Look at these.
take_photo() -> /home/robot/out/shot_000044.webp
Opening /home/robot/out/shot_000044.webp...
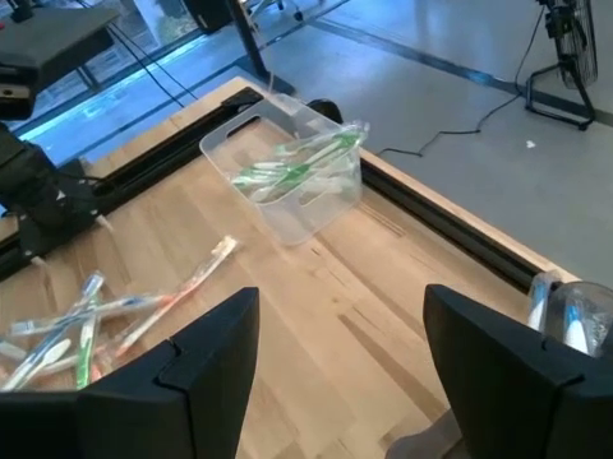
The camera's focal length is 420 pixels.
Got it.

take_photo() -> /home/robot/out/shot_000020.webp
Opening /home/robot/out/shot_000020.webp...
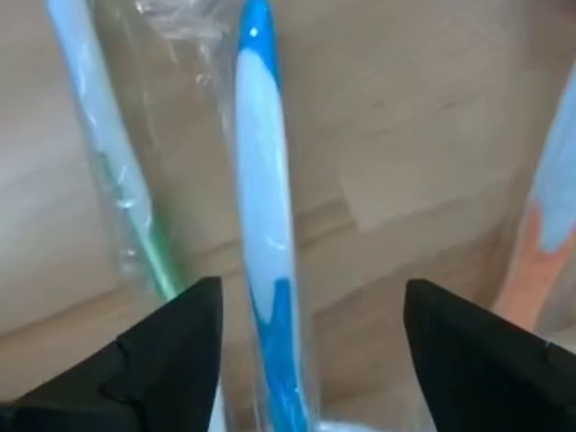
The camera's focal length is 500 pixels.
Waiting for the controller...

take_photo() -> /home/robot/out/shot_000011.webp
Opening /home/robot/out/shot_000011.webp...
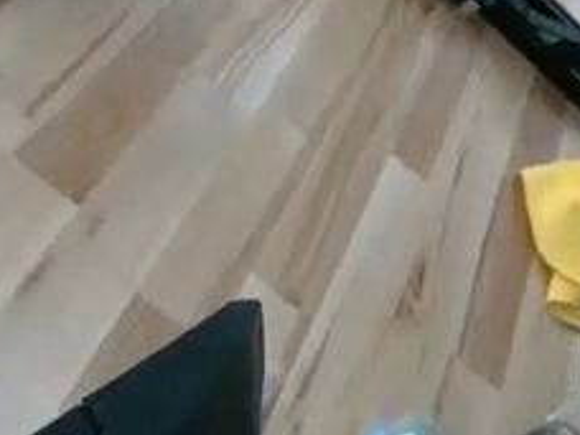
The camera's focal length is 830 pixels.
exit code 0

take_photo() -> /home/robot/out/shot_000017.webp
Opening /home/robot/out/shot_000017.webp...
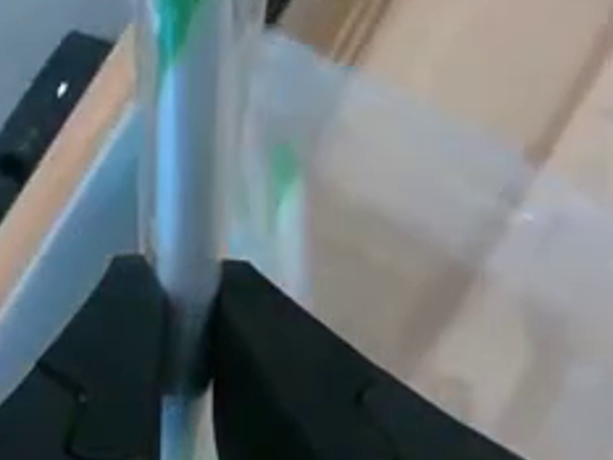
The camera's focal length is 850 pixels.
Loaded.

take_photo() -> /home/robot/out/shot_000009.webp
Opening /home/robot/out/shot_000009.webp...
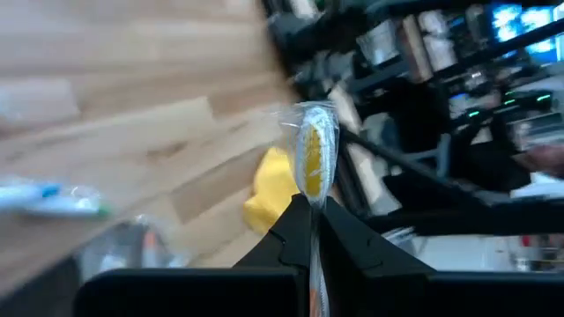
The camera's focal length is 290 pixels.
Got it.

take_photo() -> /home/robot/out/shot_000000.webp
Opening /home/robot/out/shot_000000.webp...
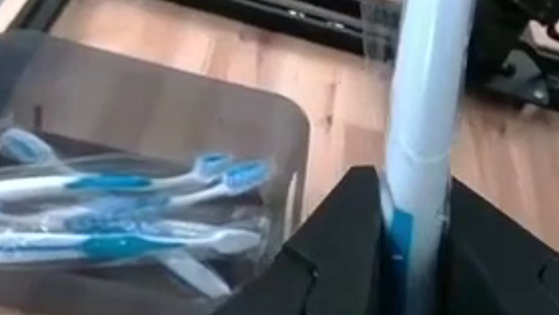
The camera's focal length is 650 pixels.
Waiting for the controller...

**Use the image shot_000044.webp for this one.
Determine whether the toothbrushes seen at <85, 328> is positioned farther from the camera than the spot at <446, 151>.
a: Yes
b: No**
b

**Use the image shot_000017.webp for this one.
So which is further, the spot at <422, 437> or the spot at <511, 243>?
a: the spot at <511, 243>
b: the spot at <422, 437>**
a

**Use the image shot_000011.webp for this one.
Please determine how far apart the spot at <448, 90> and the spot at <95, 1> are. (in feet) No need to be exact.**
1 foot

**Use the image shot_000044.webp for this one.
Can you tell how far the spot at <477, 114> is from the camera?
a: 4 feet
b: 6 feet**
b

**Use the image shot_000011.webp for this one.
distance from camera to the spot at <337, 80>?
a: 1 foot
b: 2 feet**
b

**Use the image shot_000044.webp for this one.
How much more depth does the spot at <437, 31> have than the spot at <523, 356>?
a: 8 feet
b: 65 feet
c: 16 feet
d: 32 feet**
a

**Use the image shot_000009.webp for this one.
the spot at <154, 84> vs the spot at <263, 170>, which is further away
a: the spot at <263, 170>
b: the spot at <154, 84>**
a

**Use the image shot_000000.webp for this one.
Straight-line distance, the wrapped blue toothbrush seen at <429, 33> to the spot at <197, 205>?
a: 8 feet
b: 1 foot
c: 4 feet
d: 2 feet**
b

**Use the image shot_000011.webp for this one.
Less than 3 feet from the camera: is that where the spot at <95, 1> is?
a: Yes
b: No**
a

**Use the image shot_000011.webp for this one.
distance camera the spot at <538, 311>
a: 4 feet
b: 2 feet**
b

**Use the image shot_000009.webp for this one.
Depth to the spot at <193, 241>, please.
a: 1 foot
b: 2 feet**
a

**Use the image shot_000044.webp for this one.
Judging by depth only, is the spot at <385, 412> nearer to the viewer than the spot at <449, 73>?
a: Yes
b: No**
a

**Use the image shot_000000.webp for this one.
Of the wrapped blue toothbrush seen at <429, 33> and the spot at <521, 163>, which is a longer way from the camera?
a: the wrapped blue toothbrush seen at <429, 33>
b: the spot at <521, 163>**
b

